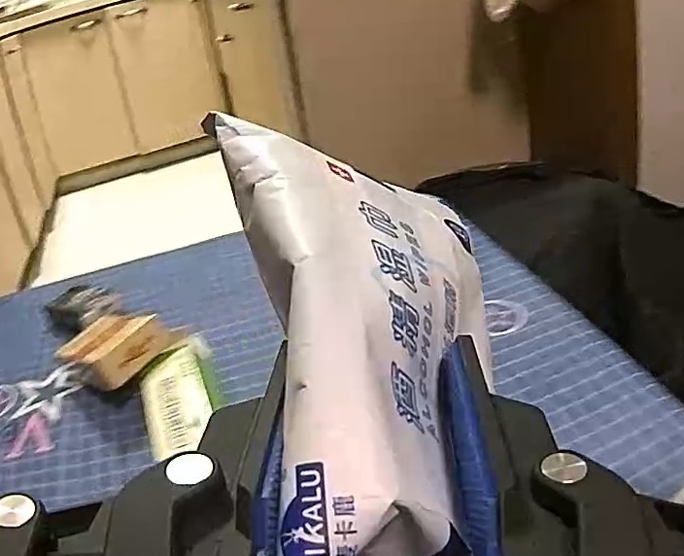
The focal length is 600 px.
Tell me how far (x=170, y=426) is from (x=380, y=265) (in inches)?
10.04

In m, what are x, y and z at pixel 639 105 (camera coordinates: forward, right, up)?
(0.971, 0.552, 0.307)

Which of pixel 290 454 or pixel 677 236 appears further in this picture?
pixel 677 236

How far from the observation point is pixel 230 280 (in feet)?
1.69

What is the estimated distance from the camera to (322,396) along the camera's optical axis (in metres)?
0.09

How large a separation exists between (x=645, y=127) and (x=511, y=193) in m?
0.31

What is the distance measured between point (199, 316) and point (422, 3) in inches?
32.74

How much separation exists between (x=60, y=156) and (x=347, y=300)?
2.62m

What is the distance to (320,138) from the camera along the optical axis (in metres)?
1.12

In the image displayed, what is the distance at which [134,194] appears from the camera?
7.403ft

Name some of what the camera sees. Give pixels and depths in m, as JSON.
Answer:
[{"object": "slack wipes packet", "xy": [366, 351], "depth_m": 0.101}]

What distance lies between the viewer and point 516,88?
1199 mm

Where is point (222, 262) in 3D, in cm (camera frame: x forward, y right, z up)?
(54.5, -11.0, 1.3)

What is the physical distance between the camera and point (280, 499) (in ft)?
0.28

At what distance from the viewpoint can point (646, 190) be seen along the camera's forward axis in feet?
3.51

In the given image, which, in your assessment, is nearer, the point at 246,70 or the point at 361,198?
the point at 361,198

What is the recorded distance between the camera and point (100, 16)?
6.987ft

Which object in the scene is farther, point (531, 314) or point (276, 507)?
point (531, 314)
